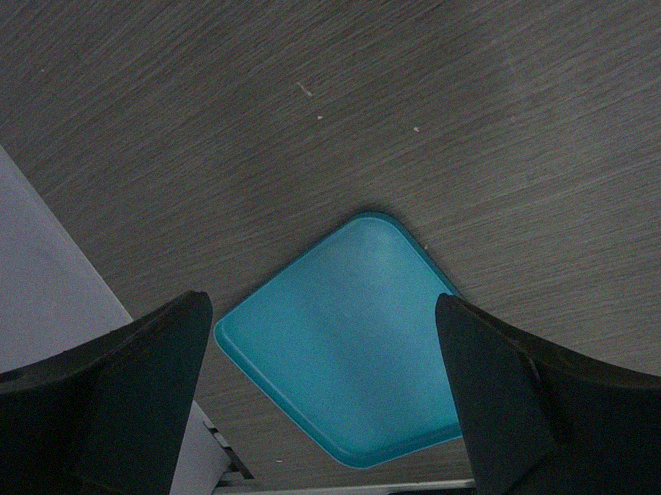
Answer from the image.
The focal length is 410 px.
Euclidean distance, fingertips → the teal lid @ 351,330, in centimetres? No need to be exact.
about 15 cm
